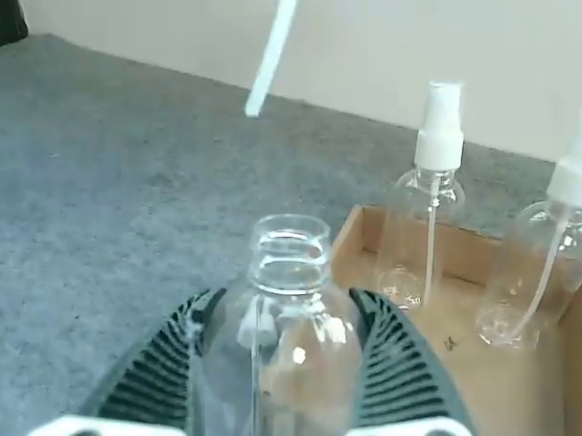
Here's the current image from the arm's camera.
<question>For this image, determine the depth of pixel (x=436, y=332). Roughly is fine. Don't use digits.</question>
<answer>eleven inches</answer>
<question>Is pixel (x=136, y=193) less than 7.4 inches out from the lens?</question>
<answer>no</answer>
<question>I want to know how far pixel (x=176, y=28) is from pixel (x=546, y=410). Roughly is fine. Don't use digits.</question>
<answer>twenty-one inches</answer>
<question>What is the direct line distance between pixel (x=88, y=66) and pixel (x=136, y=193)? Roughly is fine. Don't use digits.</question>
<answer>twelve inches</answer>
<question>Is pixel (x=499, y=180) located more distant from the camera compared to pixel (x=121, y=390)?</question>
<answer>yes</answer>
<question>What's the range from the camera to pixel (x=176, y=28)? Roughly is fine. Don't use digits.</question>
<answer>twenty-one inches</answer>
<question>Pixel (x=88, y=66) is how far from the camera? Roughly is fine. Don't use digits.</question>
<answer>twenty-three inches</answer>
